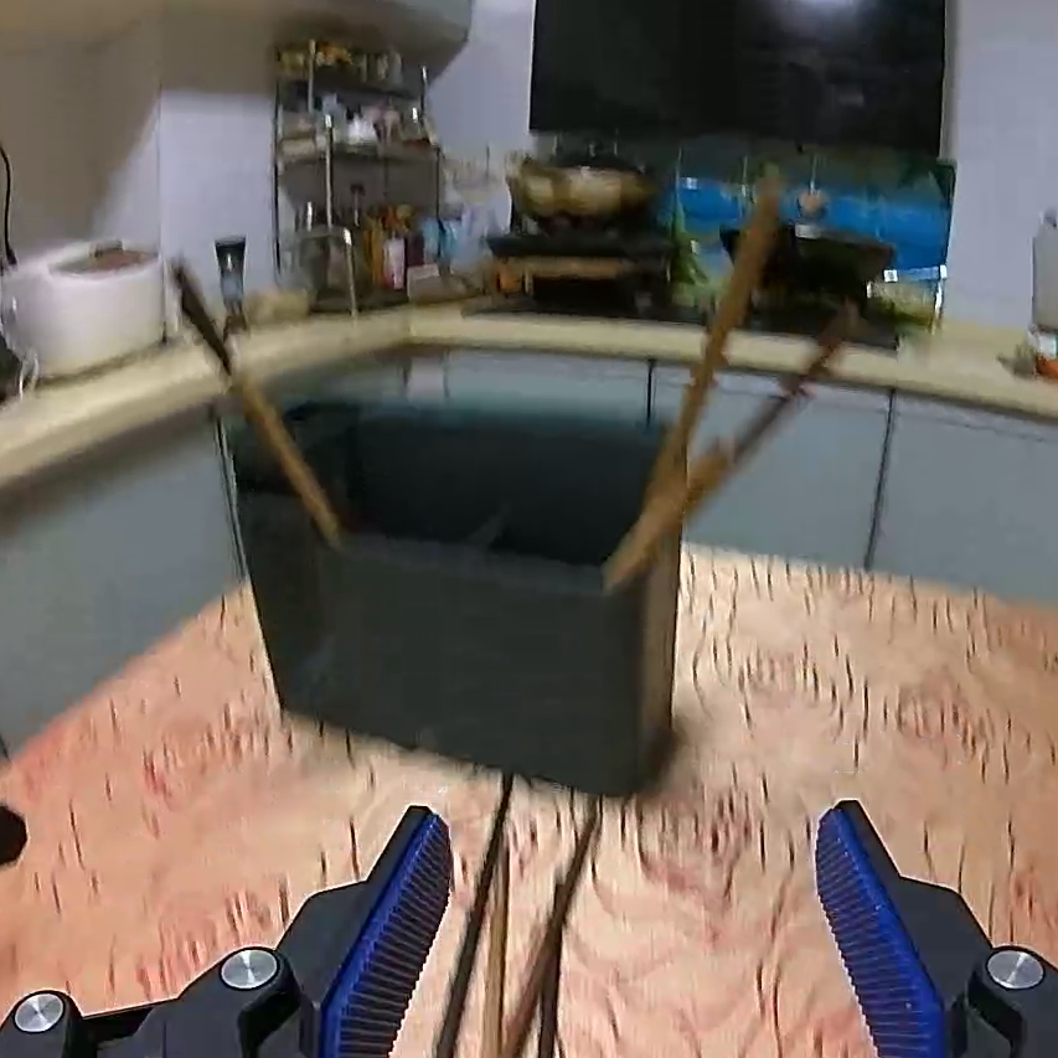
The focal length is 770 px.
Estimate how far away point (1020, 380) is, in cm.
99.9
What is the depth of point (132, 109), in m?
0.903
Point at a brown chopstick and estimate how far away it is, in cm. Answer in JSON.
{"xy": [195, 309], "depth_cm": 24.6}
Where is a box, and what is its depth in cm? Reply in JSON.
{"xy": [464, 629], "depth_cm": 32.3}
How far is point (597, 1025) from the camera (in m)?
0.245
